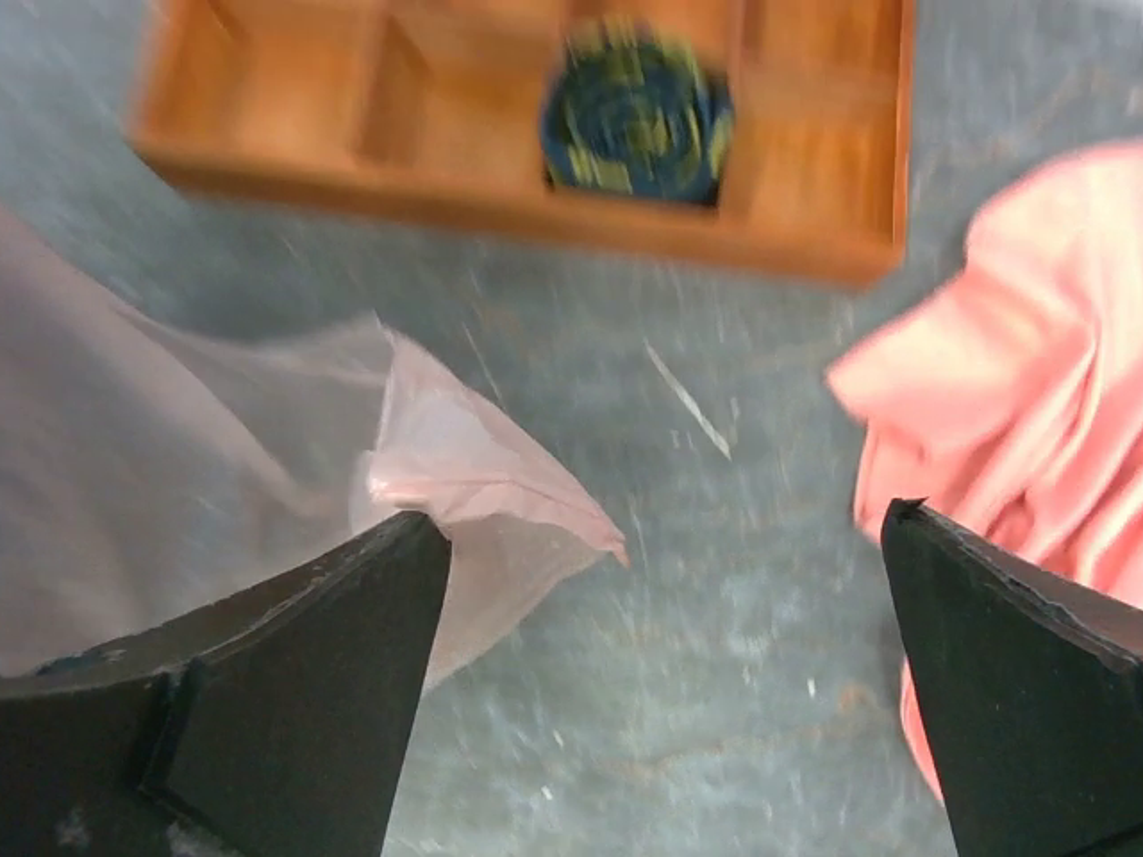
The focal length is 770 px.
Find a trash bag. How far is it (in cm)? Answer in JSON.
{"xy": [154, 459], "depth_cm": 33.3}
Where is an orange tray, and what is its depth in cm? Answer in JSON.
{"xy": [347, 106], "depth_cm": 38.1}
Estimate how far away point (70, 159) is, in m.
0.362
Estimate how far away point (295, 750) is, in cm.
8.9
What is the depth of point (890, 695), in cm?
37.9
